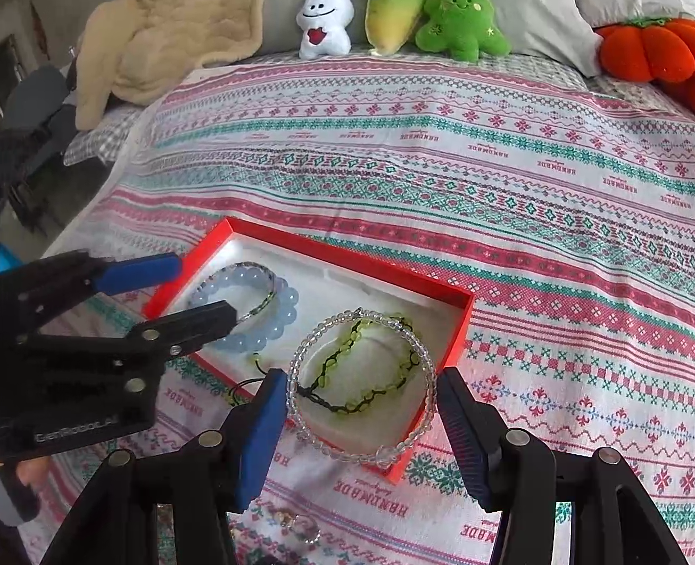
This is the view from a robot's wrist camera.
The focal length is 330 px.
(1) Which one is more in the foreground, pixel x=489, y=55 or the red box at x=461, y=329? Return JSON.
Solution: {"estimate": "red box at x=461, y=329"}
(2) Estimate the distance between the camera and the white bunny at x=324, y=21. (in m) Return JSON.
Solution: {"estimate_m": 0.484}
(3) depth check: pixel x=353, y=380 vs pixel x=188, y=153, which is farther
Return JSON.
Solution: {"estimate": "pixel x=188, y=153"}
